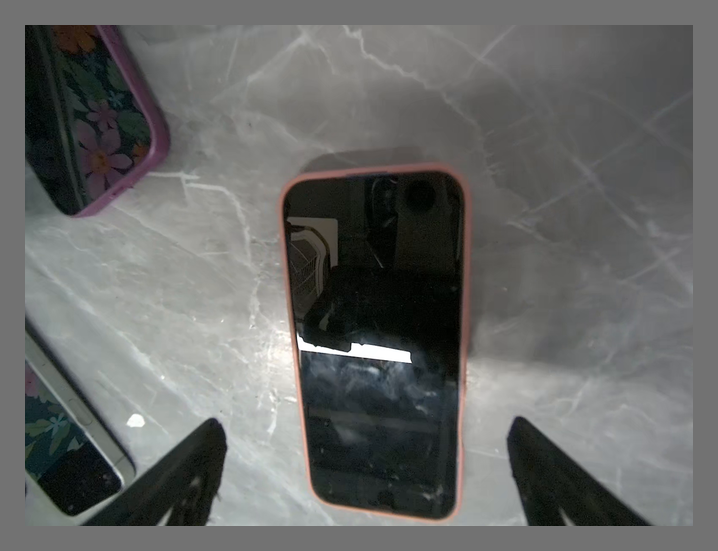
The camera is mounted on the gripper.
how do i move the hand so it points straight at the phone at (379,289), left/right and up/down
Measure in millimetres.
8 millimeters to the right / 31 millimeters up
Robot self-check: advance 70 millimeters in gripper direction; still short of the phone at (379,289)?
No
